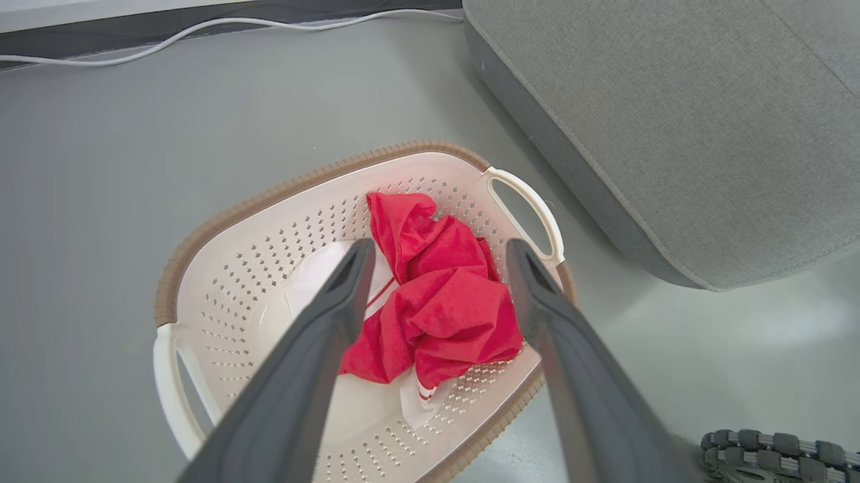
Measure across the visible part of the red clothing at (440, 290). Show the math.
True span ≈ 14.6 cm
Opposite edges: (426, 387), (452, 216)
Apparent span = sqrt((452 - 426)^2 + (387 - 216)^2) = 173 px
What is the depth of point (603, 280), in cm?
42.8
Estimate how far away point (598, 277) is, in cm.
42.6
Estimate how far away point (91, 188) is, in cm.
29.0
